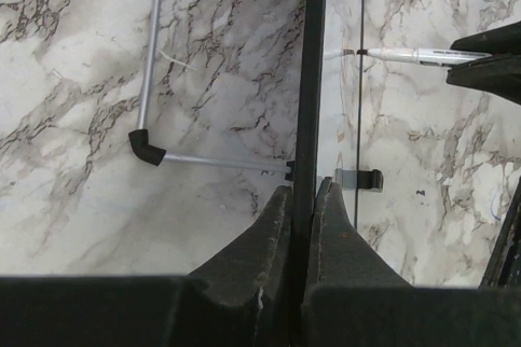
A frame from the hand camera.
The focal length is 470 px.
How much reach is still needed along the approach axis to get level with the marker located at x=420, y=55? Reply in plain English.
Approx. 12.8 cm.
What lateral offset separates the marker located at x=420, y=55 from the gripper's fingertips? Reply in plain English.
6.2 cm right, roughly.
